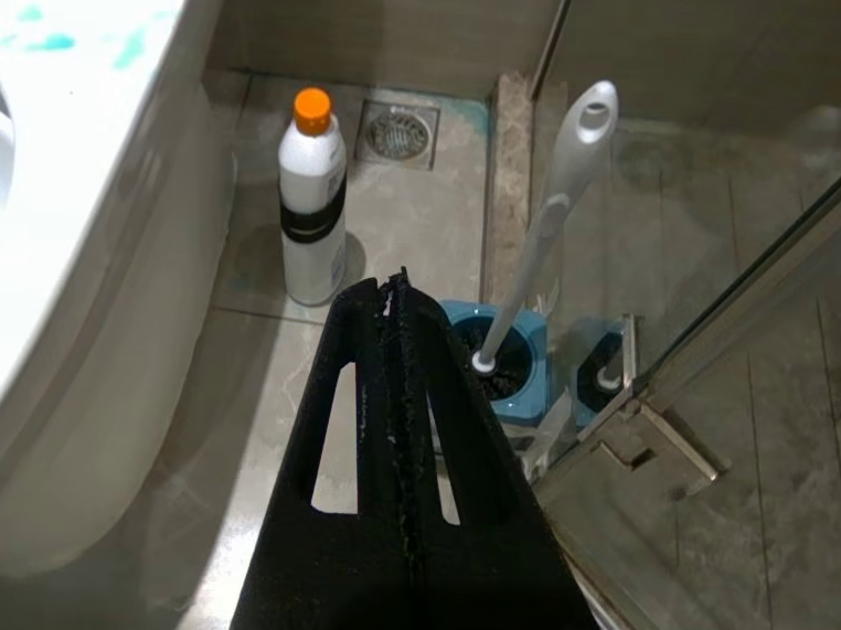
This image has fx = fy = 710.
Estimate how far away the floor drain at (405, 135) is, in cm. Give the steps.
Real size: about 10.0 cm
Edges: (360, 129), (434, 139)
Size in pixels = sqrt((434 - 360)^2 + (139 - 129)^2) = 75 px
Depth = focal length * real size / size in pixels = 710 * 10.0 / 75 = 94.7 cm
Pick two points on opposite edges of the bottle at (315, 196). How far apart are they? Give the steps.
Real size: about 6.2 cm
Edges: (280, 196), (344, 196)
Size in pixels = 344 - 280 = 64 px
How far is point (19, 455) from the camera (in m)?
0.39
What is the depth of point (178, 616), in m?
0.66
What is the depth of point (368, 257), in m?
0.85
